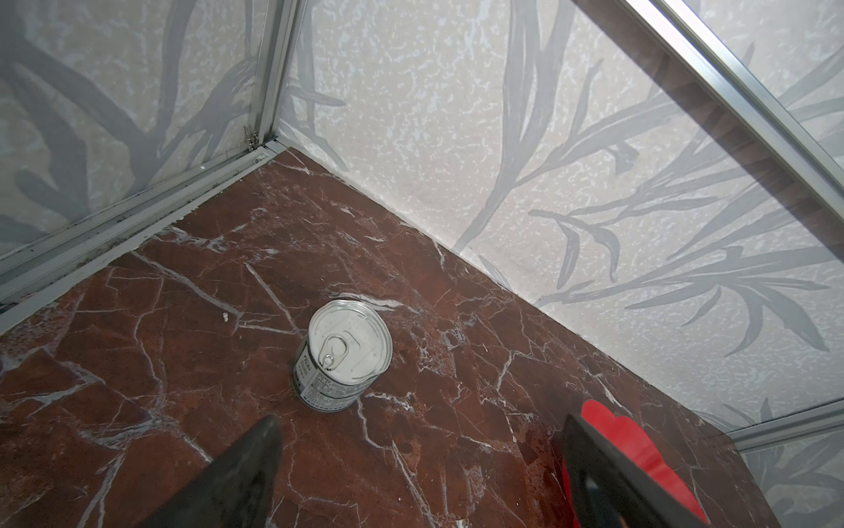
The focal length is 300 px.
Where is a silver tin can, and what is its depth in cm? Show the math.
Pixel: (344, 354)
Opposite edges: (308, 325), (369, 385)
Size in pixels = √((369 − 308)² + (385 − 325)²) = 86 px
True size ≈ 6.8 cm
Depth = focal length × true size ÷ size in pixels = 300 × 6.8 ÷ 86 = 23.7 cm
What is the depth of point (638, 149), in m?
0.432
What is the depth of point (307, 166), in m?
0.469
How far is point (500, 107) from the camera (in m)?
0.435
